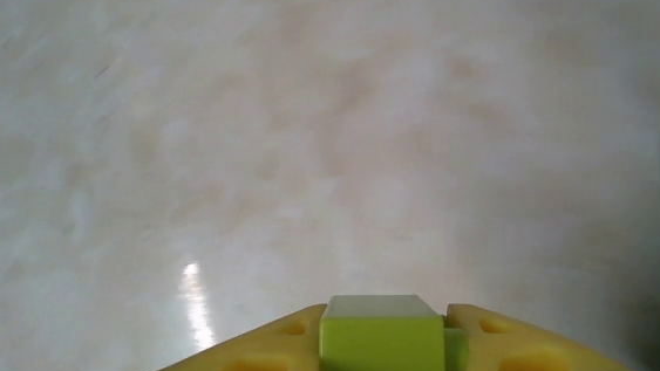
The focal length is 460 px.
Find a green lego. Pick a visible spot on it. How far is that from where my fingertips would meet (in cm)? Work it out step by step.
Where the fingertips would meet: at (378, 331), depth ~ 9.3 cm
Green lego: at (381, 350), depth ~ 6.6 cm
Ahead = object depth - fingertip depth = 6.6 - 9.3 = -2.7 cm
Right of the fingertips ~ 0.0 cm
Down from the fingertips ~ -0.7 cm
Straight-line distance = sqrt(ahead**2 + right**2 + down**2) = sqrt((-2.7)**2 + 0.0**2 + (-0.7)**2) = 2.8 cm
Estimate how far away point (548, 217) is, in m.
0.205
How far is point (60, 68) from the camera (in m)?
0.258
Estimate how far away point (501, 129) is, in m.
0.219
